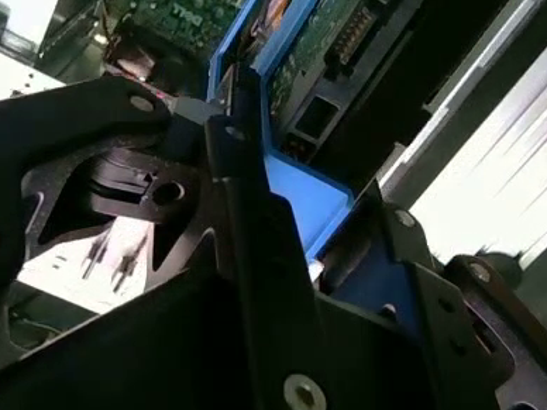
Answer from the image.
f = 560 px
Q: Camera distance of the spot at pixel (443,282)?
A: Maybe 10.7 centimeters.
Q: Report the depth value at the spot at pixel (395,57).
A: Approximately 12.2 centimeters.
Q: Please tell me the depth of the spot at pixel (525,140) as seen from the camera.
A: Maybe 54.5 centimeters.
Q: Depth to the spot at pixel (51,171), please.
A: I'd estimate 8.7 centimeters.
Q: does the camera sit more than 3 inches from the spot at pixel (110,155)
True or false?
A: true
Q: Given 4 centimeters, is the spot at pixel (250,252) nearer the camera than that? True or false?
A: false
